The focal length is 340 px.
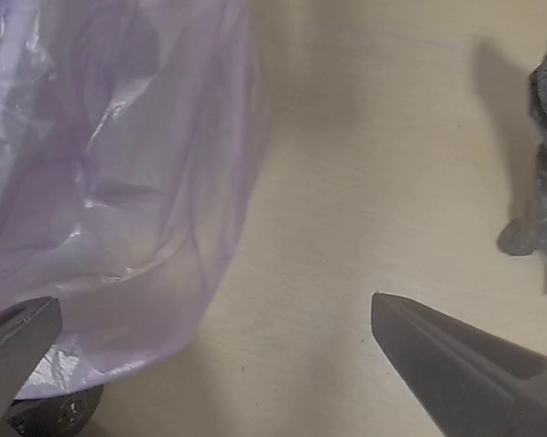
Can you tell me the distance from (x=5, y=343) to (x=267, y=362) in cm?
26.1

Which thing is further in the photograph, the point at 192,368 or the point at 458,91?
the point at 192,368

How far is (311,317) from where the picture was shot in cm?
28.9

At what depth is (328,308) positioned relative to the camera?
286mm

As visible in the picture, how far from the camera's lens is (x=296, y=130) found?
283mm

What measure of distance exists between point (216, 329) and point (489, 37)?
0.348 m

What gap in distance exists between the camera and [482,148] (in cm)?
25.5

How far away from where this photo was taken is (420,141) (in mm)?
264

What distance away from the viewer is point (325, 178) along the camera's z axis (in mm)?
282

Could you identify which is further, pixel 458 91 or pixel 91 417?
pixel 91 417

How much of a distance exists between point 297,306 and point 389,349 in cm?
19.6

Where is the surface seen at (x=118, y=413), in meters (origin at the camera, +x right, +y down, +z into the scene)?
(-0.156, 0.221, 0.332)

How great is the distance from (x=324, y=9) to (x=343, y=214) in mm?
181

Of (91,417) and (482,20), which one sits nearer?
(482,20)

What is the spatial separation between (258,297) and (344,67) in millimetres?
210

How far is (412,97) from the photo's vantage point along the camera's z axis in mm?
262

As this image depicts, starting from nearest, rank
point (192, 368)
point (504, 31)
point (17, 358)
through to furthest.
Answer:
point (17, 358), point (504, 31), point (192, 368)

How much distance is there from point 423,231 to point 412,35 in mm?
162

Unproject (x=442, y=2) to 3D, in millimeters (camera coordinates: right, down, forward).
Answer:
(158, -178, 248)

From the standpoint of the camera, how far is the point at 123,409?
33.1cm

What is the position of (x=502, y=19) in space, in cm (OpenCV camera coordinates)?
(21.0, -15.6, 23.9)

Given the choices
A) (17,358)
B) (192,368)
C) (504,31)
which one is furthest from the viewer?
(192,368)

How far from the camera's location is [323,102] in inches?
10.90
